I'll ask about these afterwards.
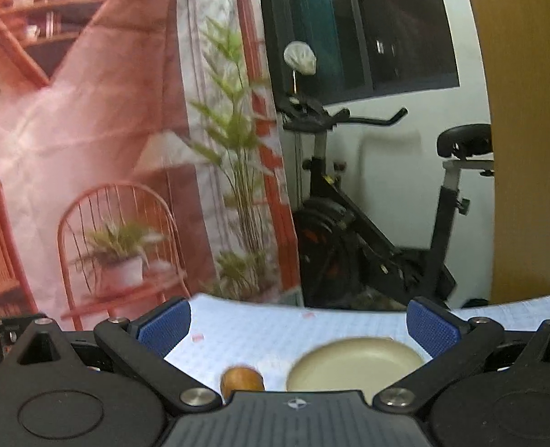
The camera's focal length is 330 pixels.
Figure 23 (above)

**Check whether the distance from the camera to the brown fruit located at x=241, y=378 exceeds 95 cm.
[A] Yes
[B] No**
B

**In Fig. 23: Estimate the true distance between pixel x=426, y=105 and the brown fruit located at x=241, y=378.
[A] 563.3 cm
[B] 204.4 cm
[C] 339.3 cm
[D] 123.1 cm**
D

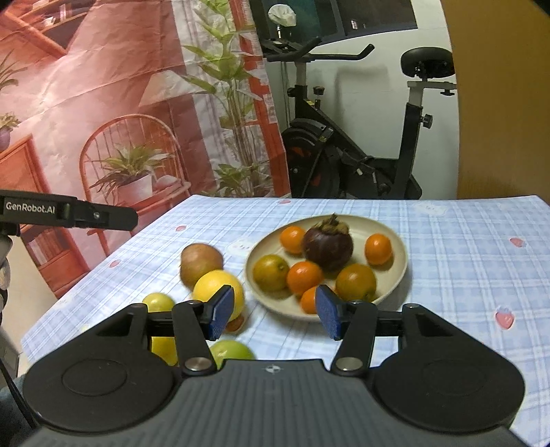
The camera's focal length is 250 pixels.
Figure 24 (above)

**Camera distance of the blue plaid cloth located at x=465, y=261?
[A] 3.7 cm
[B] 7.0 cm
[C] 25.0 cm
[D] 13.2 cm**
C

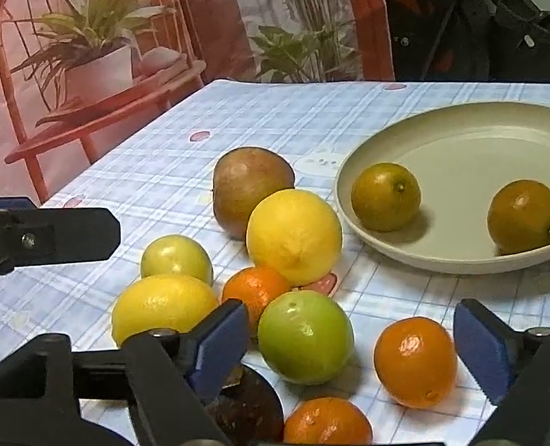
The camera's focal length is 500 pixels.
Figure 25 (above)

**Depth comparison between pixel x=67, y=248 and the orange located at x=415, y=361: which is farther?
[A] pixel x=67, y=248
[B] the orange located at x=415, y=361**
B

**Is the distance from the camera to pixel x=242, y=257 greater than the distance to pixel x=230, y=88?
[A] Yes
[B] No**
B

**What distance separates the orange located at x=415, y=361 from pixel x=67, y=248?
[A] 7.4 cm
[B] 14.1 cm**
B

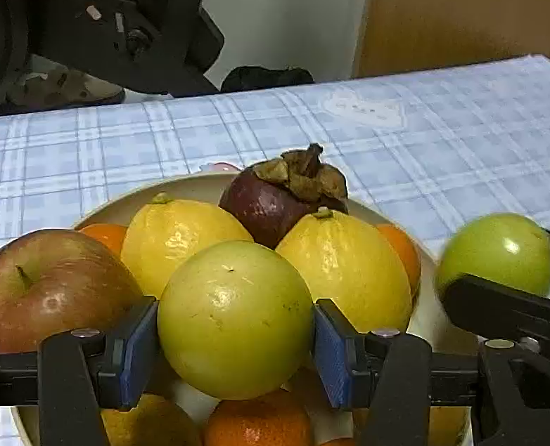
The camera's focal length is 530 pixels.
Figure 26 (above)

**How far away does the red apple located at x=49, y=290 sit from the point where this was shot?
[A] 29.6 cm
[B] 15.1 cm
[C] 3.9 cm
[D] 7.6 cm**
B

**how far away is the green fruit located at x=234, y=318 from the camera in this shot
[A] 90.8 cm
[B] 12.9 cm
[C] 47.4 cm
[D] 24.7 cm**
B

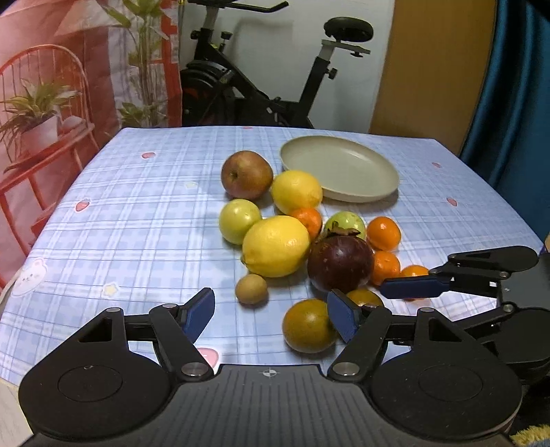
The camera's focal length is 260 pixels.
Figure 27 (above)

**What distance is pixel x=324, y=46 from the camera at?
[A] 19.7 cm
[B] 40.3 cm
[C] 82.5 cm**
C

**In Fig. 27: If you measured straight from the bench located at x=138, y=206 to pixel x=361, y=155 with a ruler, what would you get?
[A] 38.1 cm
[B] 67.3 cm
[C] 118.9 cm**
A

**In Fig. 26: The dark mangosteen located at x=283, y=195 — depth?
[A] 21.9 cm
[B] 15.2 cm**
A

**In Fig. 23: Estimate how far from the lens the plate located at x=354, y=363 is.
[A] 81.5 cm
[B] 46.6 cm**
B

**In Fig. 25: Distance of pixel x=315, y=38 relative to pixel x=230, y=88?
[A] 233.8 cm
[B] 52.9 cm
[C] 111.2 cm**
B

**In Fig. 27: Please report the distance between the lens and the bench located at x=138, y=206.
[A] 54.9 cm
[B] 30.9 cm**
B

